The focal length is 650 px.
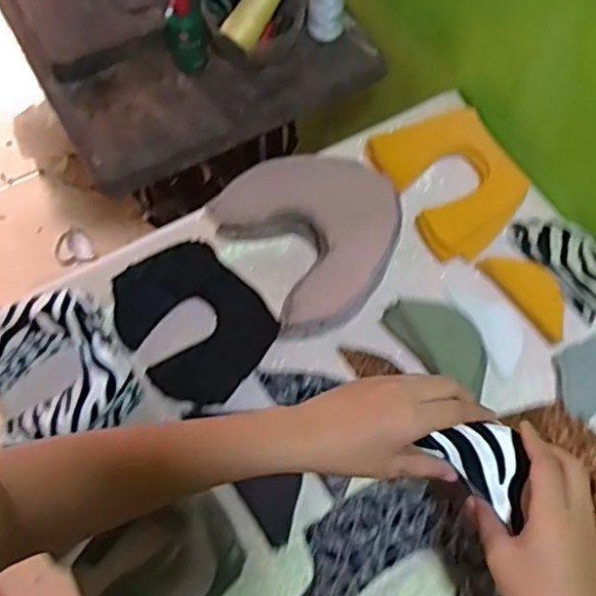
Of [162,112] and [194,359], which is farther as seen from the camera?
[162,112]

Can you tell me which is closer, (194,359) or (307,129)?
(194,359)

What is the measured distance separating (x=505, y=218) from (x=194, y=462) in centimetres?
45.1

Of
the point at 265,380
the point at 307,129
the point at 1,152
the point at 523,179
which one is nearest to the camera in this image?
the point at 265,380

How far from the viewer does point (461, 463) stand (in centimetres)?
44.8

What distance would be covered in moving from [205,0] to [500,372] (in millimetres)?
539

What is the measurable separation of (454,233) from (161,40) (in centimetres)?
43.7

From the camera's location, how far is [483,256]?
2.247 ft

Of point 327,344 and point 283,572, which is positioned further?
point 327,344

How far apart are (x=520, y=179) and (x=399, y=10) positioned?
0.309 metres

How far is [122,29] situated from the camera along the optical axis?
2.680 ft

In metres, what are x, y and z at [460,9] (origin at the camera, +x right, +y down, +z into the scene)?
(0.182, -0.322, 0.725)

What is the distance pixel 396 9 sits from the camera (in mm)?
860

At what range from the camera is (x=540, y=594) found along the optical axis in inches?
14.69

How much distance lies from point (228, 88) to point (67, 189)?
0.953 meters

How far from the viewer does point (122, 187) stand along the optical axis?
0.765 meters

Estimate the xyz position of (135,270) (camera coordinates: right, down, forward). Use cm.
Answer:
(-16.2, -2.7, 64.2)

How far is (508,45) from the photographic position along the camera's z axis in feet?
2.224

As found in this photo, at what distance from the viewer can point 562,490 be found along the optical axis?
0.396 m

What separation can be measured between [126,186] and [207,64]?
0.615 ft

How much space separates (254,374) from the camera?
63.6 centimetres

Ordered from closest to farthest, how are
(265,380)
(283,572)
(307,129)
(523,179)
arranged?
(283,572)
(265,380)
(523,179)
(307,129)

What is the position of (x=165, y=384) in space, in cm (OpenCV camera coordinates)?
(-12.9, 8.5, 63.0)
